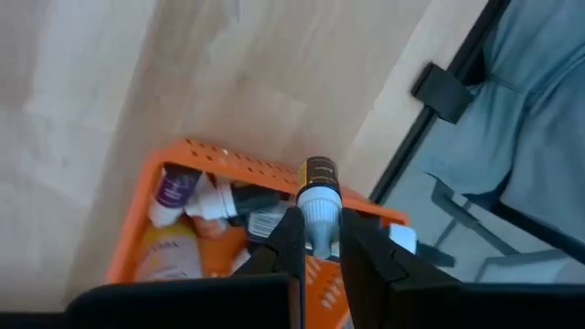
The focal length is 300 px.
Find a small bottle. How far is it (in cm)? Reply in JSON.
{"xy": [174, 193], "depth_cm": 13.0}
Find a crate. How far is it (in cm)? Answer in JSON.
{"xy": [192, 153], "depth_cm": 12.7}
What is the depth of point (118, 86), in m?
0.143
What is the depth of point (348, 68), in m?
0.183
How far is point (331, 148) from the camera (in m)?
0.207
